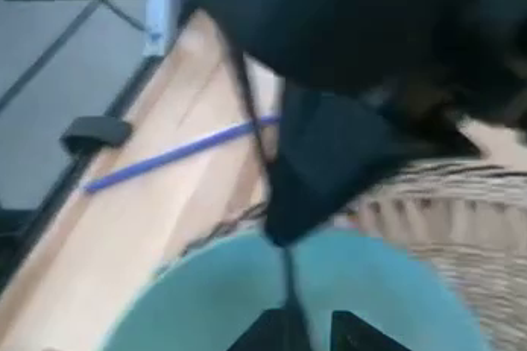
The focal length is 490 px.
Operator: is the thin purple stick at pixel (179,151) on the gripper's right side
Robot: No.
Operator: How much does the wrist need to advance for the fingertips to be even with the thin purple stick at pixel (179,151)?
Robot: 28.7 cm.
